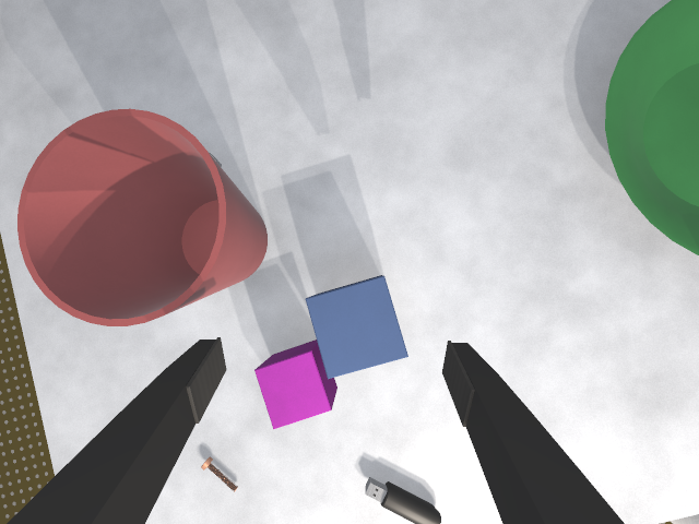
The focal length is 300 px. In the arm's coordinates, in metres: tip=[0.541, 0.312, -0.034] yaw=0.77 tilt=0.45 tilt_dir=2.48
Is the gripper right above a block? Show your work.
Block: pixel (356, 326)
Where the gripper would land: (343, 334)
Error right in the picture: about 0.006 m
Error up in the picture: about 0.004 m
Picture right, in the arm's axes = (cos(yaw), sin(yaw)) = (cos(0.77), sin(0.77)) = (0.718, 0.696)
Picture up, in the arm's axes = (-sin(yaw), cos(yaw)) = (-0.696, 0.718)
Move = error right * picture right + error up * picture up = 0.006 * (0.718, 0.696) + 0.004 * (-0.696, 0.718) = (0.002, 0.007) m
Goal = tip + move = (0.541, 0.312) + (0.002, 0.007) = (0.543, 0.319) m
Distance to move = sqrt(0.002^2 + 0.007^2) = 0.007 m
Lined up (within 0.02 m)? 0.007 < 0.02, so yes
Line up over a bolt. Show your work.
Bolt: pixel (218, 474)
Where the gripper would land: (343, 334)
Error right in the picture: about -0.085 m
Error up in the picture: about -0.104 m
Picture right, in the arm's axes = (cos(yaw), sin(yaw)) = (cos(0.77), sin(0.77)) = (0.718, 0.696)
Picture up, in the arm's axes = (-sin(yaw), cos(yaw)) = (-0.696, 0.718)
Move = error right * picture right + error up * picture up = -0.085 * (0.718, 0.696) + (-0.104) * (-0.696, 0.718) = (0.011, -0.134) m
Goal = tip + move = (0.541, 0.312) + (0.011, -0.134) = (0.552, 0.178) m
Distance to move = sqrt(0.011^2 + (-0.134)^2) = 0.134 m
Lined up already (within 0.02 m)? 0.134 >= 0.02, so no
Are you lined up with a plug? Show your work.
Plug: pixel (402, 502)
Where the gripper would land: (343, 334)
Error right in the picture: about 0.036 m
Error up in the picture: about -0.109 m
Picture right, in the arm's axes = (cos(yaw), sin(yaw)) = (cos(0.77), sin(0.77)) = (0.718, 0.696)
Picture up, in the arm's axes = (-sin(yaw), cos(yaw)) = (-0.696, 0.718)
Move = error right * picture right + error up * picture up = 0.036 * (0.718, 0.696) + (-0.109) * (-0.696, 0.718) = (0.102, -0.053) m
Goal = tip + move = (0.541, 0.312) + (0.102, -0.053) = (0.643, 0.259) m
Distance to move = sqrt(0.102^2 + (-0.053)^2) = 0.115 m
Lined up (within 0.02 m)? 0.115 >= 0.02, so no
